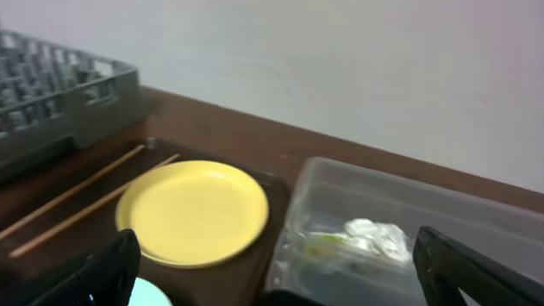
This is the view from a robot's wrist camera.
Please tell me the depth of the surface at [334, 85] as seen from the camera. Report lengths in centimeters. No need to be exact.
56 cm.
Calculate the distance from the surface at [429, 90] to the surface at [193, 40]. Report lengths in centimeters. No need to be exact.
49 cm.
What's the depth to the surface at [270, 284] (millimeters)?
298 mm.
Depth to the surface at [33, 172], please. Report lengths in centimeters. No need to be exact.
40 cm.
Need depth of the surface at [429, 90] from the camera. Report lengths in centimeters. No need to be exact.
51 cm.
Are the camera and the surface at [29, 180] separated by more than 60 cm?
Nope.
